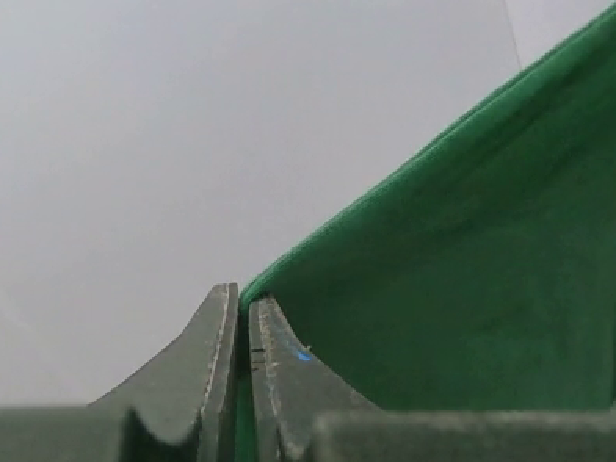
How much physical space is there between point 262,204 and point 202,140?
0.121m

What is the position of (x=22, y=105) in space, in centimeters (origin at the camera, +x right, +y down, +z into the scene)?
(-29.8, -13.2, 61.6)

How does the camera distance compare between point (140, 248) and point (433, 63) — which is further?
point (433, 63)

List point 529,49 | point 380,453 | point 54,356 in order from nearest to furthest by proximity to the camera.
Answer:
point 380,453, point 54,356, point 529,49

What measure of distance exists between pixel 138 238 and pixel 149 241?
0.015 meters

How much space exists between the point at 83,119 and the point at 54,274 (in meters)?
0.177

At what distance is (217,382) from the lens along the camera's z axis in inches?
3.46

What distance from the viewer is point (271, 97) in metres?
0.778

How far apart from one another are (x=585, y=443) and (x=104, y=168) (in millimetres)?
692

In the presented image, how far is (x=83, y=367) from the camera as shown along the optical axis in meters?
0.706

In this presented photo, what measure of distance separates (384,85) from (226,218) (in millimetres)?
302

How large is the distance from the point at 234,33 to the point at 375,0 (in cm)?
22.2

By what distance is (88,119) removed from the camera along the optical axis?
0.656m

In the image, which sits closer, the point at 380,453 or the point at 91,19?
the point at 380,453

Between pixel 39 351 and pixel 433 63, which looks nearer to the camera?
pixel 39 351

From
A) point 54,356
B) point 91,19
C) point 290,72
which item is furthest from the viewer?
point 290,72

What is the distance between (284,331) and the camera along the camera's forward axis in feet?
0.369

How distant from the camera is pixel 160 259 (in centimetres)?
73.7

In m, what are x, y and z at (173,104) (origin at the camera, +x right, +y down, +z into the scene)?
(-0.157, -0.148, 0.705)

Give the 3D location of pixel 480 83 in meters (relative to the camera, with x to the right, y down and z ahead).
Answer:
(0.267, -0.230, 0.986)

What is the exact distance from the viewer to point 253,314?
0.404 feet

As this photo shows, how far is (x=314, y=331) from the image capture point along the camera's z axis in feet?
0.518

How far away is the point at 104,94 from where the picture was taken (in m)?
0.659
